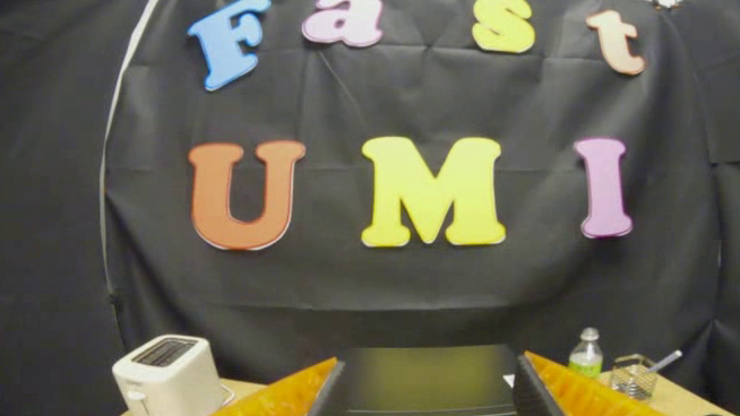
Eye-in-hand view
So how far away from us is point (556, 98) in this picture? Point (556, 98) is at a depth of 34.3 in.
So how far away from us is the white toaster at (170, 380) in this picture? The white toaster at (170, 380) is at a depth of 17.1 in.
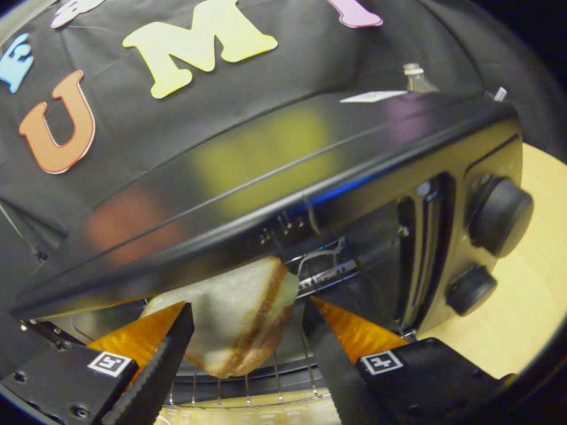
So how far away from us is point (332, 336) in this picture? Point (332, 336) is at a depth of 3.9 in.
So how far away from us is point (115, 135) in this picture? Point (115, 135) is at a depth of 17.3 in.
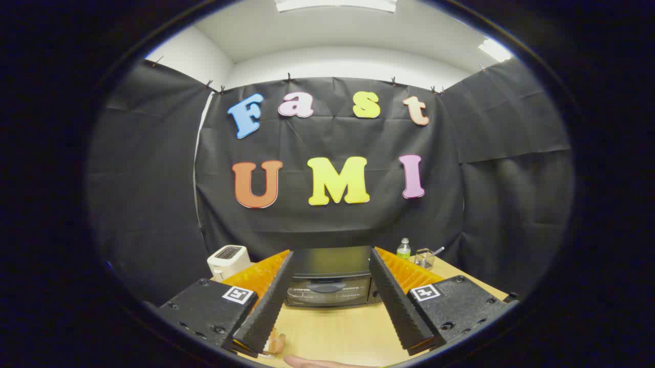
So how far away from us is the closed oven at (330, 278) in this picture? The closed oven at (330, 278) is at a depth of 15.4 in.
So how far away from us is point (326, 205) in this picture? Point (326, 205) is at a depth of 35.7 in.
